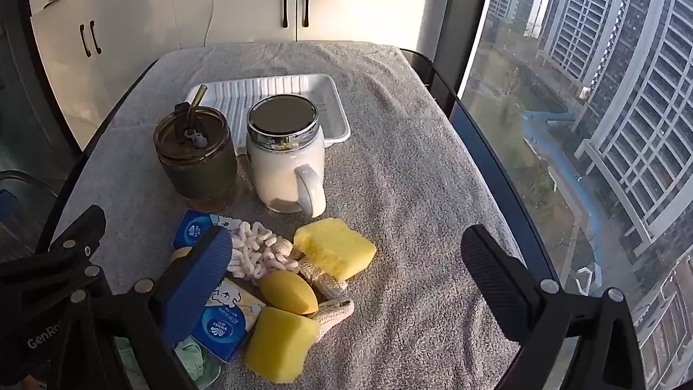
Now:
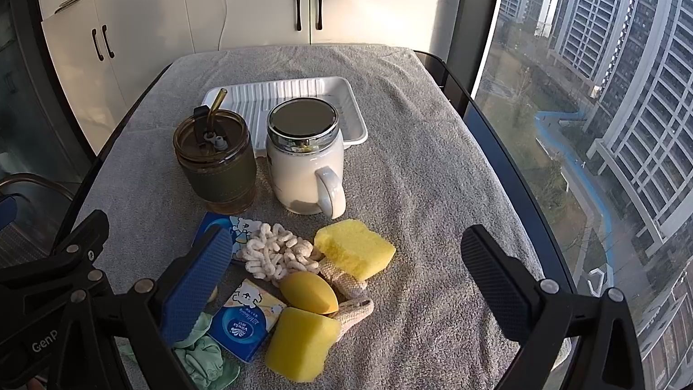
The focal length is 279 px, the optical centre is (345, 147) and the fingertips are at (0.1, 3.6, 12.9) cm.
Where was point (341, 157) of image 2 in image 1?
[322, 155]
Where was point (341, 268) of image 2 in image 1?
[320, 267]
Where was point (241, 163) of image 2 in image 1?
[221, 160]
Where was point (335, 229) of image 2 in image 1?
[315, 228]
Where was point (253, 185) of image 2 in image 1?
[234, 182]
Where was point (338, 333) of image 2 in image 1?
[318, 333]
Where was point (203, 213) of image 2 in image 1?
[184, 211]
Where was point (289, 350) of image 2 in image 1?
[268, 351]
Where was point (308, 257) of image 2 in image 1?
[288, 256]
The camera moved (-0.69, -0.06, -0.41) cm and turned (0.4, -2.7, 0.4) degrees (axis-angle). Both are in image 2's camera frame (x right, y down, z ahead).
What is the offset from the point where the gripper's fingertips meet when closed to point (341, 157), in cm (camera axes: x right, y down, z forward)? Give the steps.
In image 1: (322, 155)
Lens distortion: small
With the camera's turn undone = (322, 155) rotated by (-0.4, 2.7, -0.4) degrees = (335, 157)
Parallax in x = 335 - 341 = -6 px, too small to triangulate
Estimated depth: about 31.0 cm
Right of the camera = (x - centre x) * depth / focal length = (341 - 345) * 31.0 / 279 = -0.4 cm
Down from the camera = (y - centre y) * depth / focal length = (157 - 147) * 31.0 / 279 = 1.1 cm
Offset = (right, down, depth) - fingertips = (-0.4, 1.1, 31.0) - (0.1, 3.6, 12.9) = (-0.5, -2.5, 18.1) cm
Would closing now pinch that exact spot? no
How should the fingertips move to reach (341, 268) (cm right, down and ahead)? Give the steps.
In image 1: (320, 267)
Lens distortion: small
With the camera's turn undone = (320, 267) rotated by (-0.4, 2.7, -0.4) degrees = (334, 269)
Parallax in x = 334 - 341 = -7 px, too small to triangulate
Estimated depth: about 25.2 cm
Right of the camera: about -0.4 cm
Down from the camera: about 11.6 cm
Offset = (right, down, depth) - fingertips = (-0.4, 11.6, 25.2) - (0.1, 3.6, 12.9) = (-0.5, 8.0, 12.3) cm
Would closing now pinch that exact spot? no
